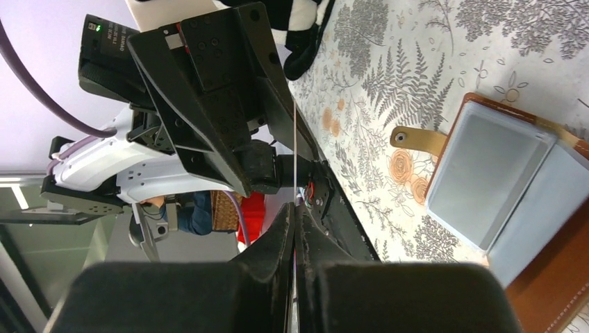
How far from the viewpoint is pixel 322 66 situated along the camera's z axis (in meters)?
0.536

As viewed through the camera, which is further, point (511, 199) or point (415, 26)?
point (415, 26)

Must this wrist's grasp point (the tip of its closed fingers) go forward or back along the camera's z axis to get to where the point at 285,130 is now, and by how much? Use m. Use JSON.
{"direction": "forward", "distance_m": 0.065}

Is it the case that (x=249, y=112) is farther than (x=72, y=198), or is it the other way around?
(x=72, y=198)

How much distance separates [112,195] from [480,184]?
1.686ft

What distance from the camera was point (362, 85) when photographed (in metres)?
0.407

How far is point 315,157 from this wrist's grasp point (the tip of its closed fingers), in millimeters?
57

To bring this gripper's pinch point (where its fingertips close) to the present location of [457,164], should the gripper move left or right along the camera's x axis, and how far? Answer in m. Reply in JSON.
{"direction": "right", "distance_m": 0.122}

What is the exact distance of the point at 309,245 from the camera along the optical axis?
8.8cm

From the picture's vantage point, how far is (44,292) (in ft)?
11.291

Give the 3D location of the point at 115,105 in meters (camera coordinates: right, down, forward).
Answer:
(-0.427, -0.151, 0.700)

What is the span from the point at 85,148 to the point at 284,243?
42.5cm

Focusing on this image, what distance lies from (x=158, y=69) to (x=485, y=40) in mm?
240

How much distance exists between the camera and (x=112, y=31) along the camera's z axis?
0.806ft

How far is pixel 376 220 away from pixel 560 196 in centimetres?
21.8

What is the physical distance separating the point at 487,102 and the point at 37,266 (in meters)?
4.565

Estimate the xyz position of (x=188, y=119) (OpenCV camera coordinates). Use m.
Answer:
(-0.067, -0.031, 0.186)

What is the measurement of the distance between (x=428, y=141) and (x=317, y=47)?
1.150 ft

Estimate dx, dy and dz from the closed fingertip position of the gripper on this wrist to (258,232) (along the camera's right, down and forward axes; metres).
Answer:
(-0.130, 0.188, 0.848)

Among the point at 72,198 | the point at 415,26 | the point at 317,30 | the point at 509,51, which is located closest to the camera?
the point at 509,51

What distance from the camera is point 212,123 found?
18.8 cm

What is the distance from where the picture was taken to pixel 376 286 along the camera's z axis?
3.1cm

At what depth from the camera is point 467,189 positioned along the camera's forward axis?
0.220m

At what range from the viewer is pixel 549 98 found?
188 mm

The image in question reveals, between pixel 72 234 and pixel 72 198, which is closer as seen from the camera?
pixel 72 198

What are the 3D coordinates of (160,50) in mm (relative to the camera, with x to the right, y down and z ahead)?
(-86, -75, 186)

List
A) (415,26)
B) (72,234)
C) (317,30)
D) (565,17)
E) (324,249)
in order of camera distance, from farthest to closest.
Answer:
(72,234) → (317,30) → (415,26) → (565,17) → (324,249)
